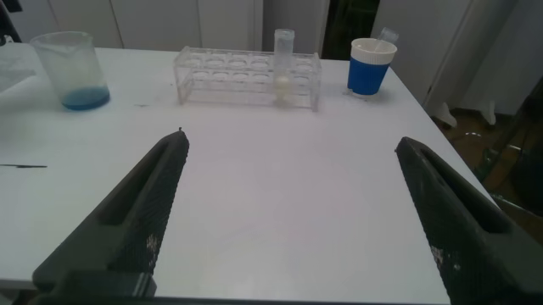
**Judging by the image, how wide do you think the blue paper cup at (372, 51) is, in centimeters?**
6.4 cm

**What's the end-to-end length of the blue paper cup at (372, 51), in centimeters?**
10.1 cm

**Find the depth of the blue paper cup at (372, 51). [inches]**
19.7 in

